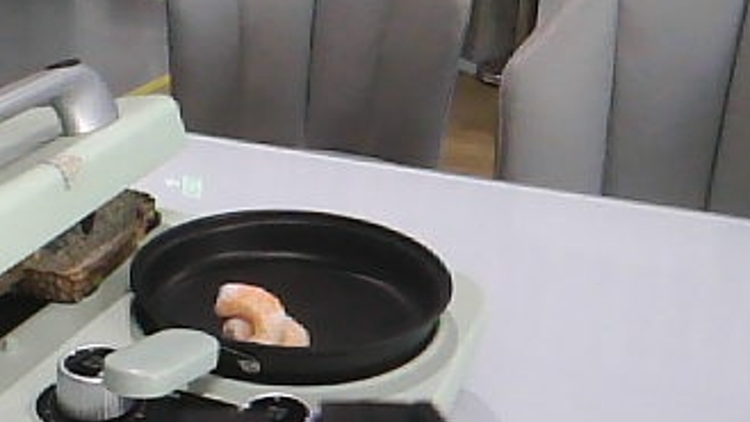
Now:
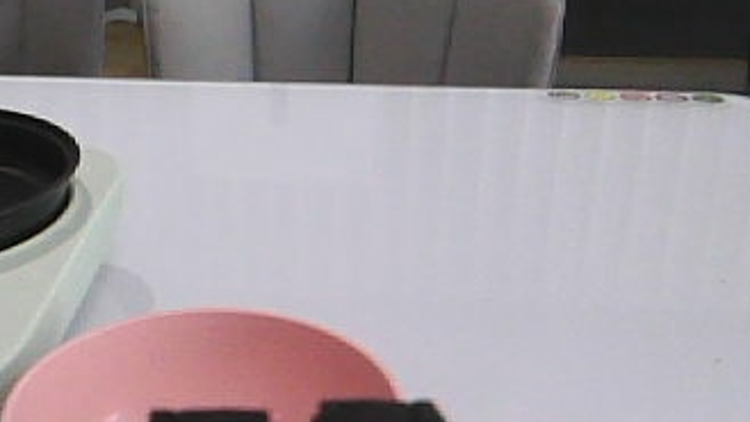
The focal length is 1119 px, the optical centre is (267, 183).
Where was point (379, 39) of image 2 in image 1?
[747, 154]
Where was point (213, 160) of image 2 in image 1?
[566, 285]
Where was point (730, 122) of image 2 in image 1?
out of view
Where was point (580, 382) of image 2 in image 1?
out of view
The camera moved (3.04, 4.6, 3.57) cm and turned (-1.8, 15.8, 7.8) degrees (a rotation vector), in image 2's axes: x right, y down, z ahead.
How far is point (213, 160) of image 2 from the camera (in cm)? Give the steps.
Match in image 1: (566, 285)
Lens distortion: small
Without the rotation = (566, 285) rotated by (1.8, -15.8, -7.8) degrees = (259, 227)
Disparity in y = 227 - 160 = 67 px
Pixels from centre = 227 - 183 = 44 px
Depth = (focal length * move down - pixels from centre * move ahead) / disparity = (1119 * 4.6 - 44 * 3.57) / 67 = (5147.4 - 157.08) / 67 = 4990.32 / 67 = 74.5 cm
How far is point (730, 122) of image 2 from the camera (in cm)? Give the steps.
Match in image 1: out of view, so can't triangulate
Depth ~ 84.0 cm
